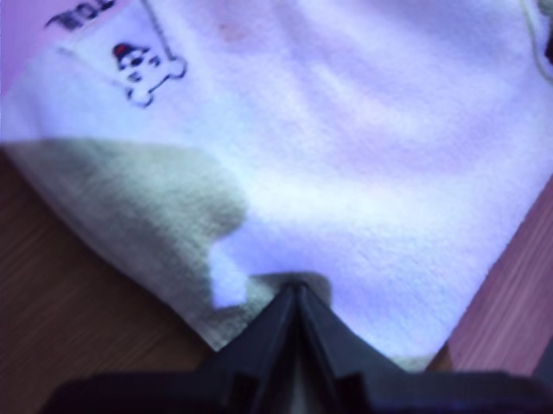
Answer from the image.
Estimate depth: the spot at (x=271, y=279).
12.4cm
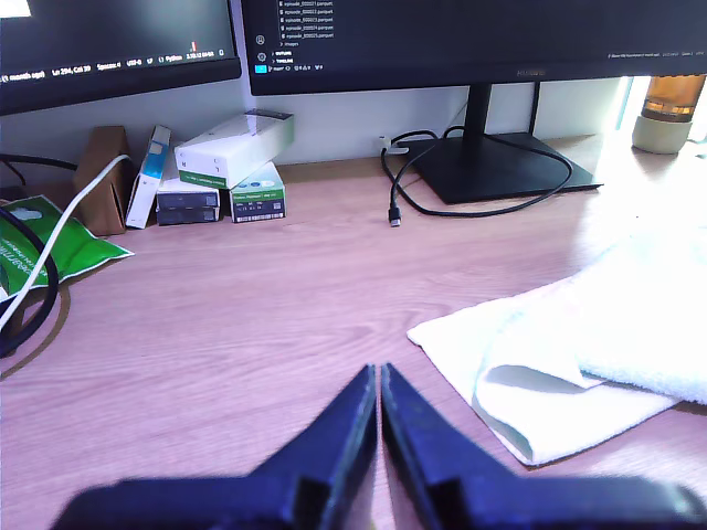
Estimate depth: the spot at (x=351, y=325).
34.3cm
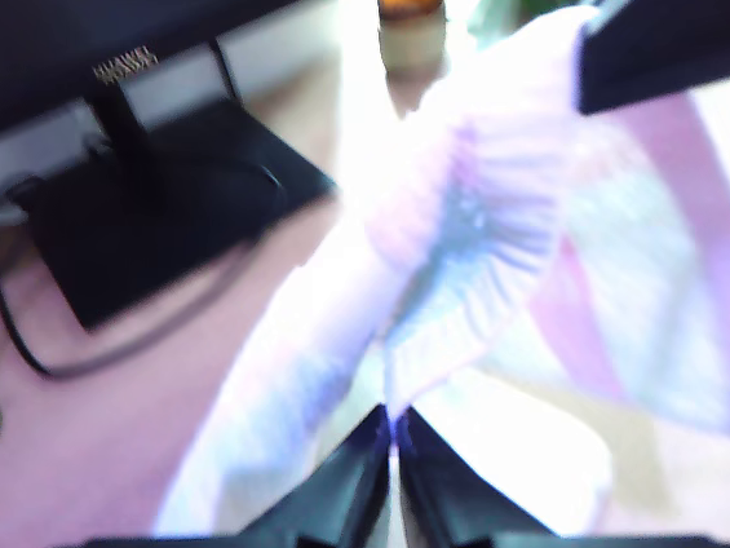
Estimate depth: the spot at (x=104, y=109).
41.5cm
